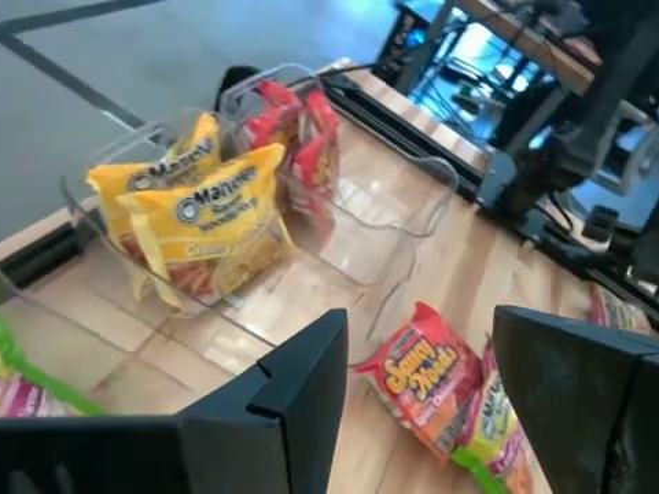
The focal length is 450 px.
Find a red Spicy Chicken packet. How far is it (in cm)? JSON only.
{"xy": [422, 369], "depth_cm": 42.6}
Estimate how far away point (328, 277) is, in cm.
50.3
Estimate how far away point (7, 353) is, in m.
0.25
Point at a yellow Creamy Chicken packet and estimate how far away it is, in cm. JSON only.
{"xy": [207, 227], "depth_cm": 36.2}
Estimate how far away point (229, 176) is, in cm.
37.3
